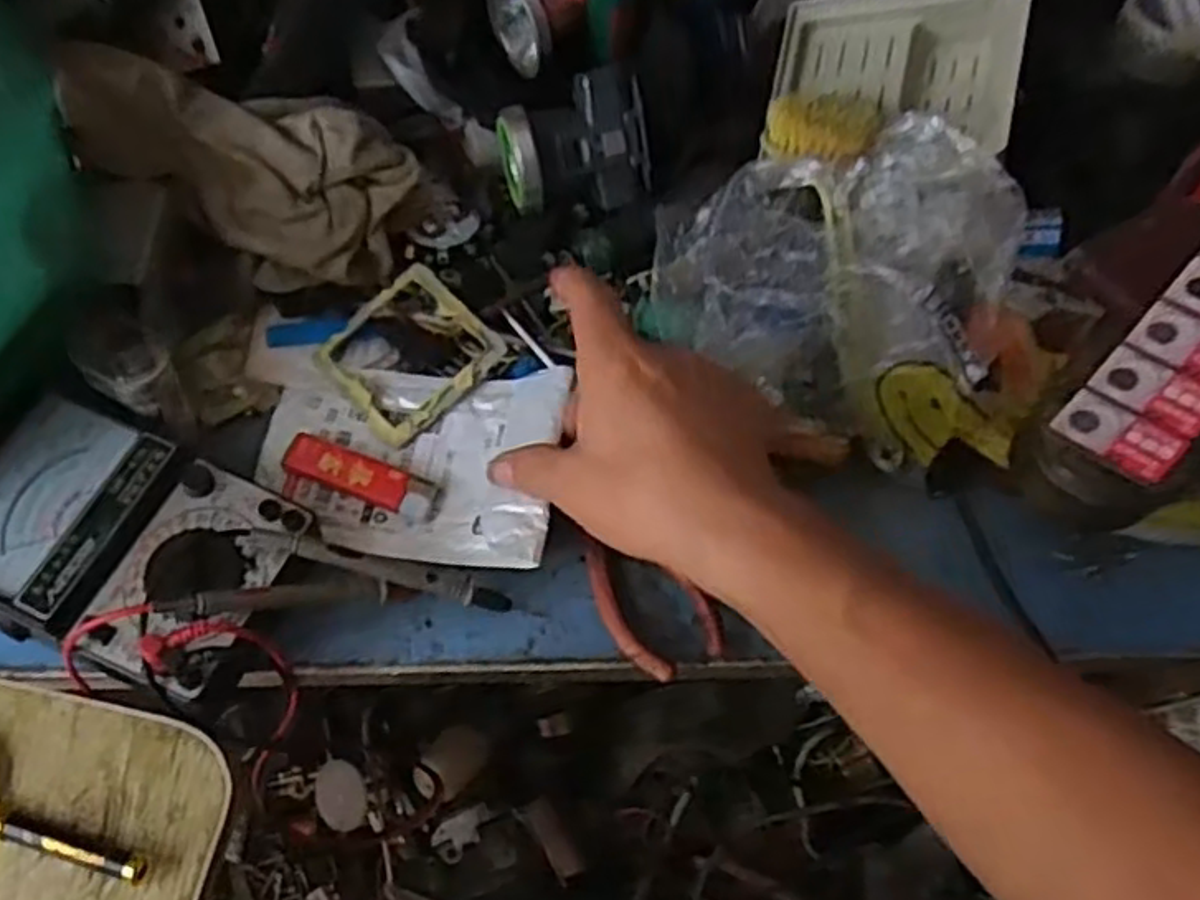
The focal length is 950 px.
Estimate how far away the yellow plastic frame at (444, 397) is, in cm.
52.3
